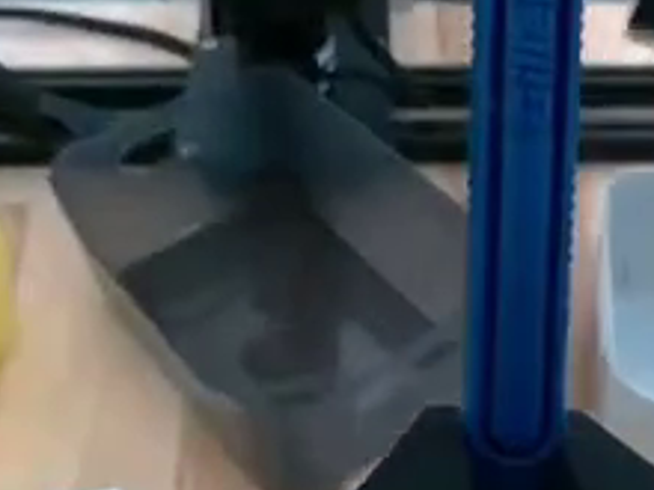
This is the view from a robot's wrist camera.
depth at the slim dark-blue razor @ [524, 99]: 3.5 in
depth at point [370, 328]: 19.3 in
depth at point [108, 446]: 17.7 in
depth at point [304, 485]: 16.3 in
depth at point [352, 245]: 20.8 in
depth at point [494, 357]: 3.6 in
